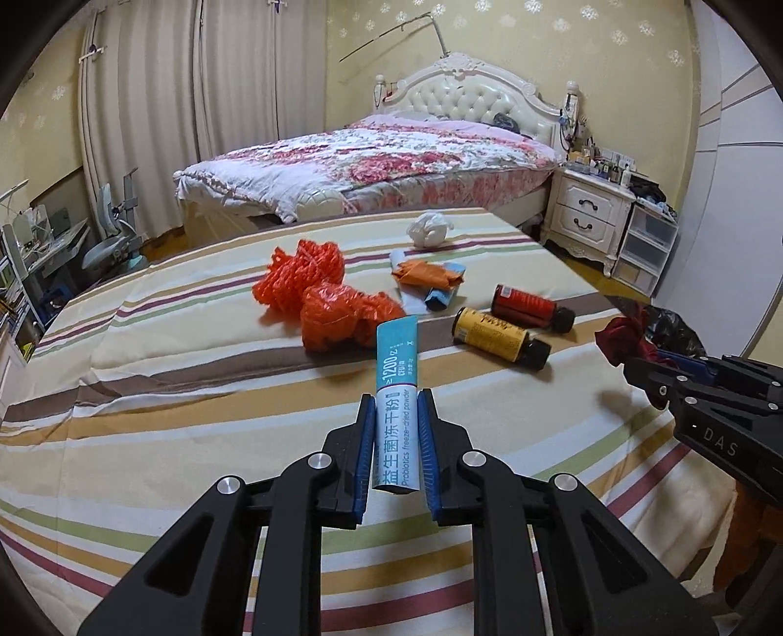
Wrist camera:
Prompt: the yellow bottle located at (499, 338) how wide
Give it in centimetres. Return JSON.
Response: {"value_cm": 2.5}

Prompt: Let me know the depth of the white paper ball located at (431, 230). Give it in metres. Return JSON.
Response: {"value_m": 0.315}

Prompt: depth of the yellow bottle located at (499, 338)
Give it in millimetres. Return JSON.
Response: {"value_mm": 194}

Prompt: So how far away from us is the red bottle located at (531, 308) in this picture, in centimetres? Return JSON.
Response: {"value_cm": 22.0}

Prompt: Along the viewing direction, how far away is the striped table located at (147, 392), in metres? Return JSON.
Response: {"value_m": 0.171}

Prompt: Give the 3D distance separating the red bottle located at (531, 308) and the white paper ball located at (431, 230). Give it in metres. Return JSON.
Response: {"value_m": 0.148}

